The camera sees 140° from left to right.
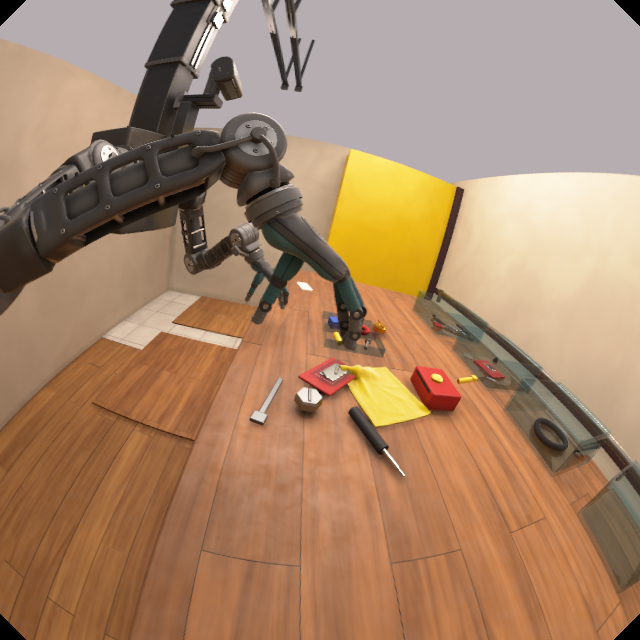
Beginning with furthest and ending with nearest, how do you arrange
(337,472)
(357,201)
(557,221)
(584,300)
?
(357,201)
(557,221)
(584,300)
(337,472)

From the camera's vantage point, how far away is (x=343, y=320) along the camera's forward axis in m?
0.337

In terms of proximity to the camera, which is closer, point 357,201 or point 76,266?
point 76,266

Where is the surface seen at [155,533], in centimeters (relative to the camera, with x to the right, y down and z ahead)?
(-63.7, 82.6, 62.7)

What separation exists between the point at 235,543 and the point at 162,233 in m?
2.797

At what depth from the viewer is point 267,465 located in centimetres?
38.3

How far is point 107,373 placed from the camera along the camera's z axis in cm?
130.2

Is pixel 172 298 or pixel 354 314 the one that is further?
pixel 172 298

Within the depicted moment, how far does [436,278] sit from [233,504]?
100.39 inches

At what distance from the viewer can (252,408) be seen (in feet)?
1.642

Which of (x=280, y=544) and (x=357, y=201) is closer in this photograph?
(x=280, y=544)

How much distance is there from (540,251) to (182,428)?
2264 millimetres

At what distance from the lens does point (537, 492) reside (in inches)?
14.14

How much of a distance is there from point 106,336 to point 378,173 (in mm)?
2700

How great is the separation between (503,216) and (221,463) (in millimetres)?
2144

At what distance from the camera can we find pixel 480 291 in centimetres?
172.7

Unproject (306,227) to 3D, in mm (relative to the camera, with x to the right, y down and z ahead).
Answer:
(-14, -95, 258)

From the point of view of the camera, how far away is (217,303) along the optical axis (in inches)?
106.02

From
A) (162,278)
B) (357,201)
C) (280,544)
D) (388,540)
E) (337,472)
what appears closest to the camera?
(280,544)

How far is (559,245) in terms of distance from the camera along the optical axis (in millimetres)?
990

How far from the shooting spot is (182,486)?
297 mm

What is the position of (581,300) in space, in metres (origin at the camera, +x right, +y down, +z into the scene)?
(1.299, -0.097, 0.833)

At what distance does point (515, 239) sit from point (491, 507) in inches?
66.92
